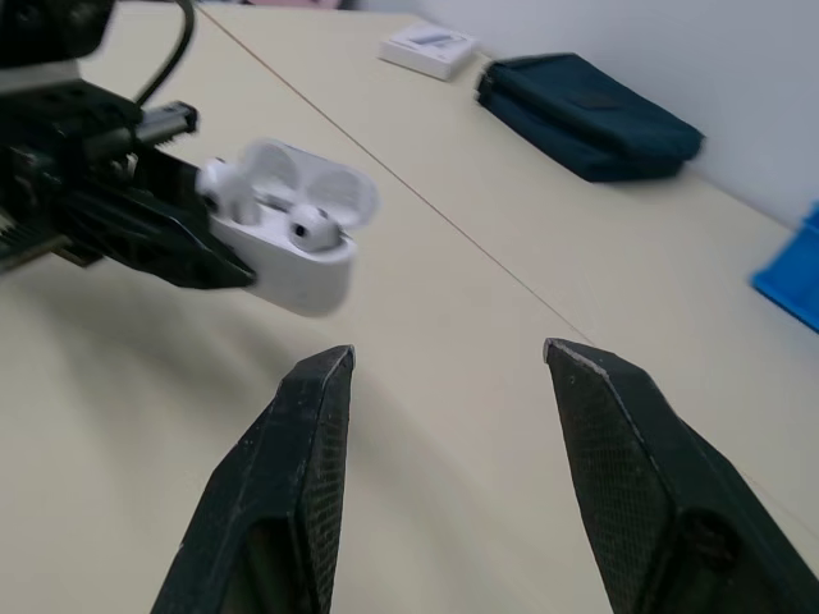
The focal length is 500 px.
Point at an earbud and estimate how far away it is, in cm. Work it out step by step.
Pixel: (314, 230)
Edges: (289, 227), (339, 227)
Size in pixels = 339 - 289 = 50 px
True size: about 1.5 cm
Distance = focal length * true size / size in pixels = 500 * 1.5 / 50 = 15.0 cm
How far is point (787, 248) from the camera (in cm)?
42.7
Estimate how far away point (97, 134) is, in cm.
16.3
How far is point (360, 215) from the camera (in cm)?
16.6
